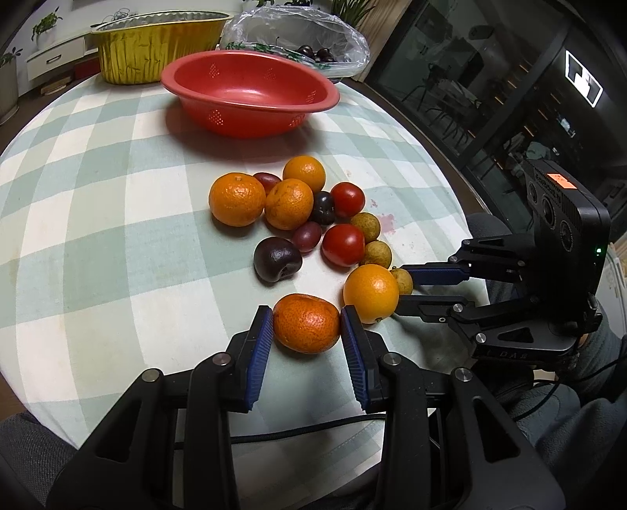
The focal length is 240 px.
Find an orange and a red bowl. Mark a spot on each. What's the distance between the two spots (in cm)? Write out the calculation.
Orange: at (305, 321), depth: about 11.4 cm
Red bowl: at (240, 94), depth: about 26.9 cm
Gap in the image plane: about 26.1 cm
Depth gap = 26.9 - 11.4 = 15.5 cm
Distance = sqrt(gap in the image plane^2 + depth gap^2) = sqrt(26.1^2 + 15.5^2) = 30.4 cm
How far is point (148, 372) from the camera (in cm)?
6.4
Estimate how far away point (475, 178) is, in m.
1.701
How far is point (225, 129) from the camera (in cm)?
19.4
